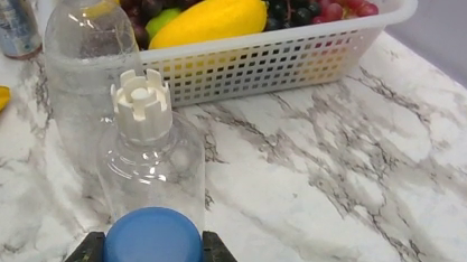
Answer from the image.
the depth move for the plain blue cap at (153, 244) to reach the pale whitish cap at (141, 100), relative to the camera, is farther
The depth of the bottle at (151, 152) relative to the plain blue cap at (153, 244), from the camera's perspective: farther.
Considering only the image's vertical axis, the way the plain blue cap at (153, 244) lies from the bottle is down.
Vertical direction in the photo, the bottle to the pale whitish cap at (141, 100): up.
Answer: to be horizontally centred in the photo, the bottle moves right.
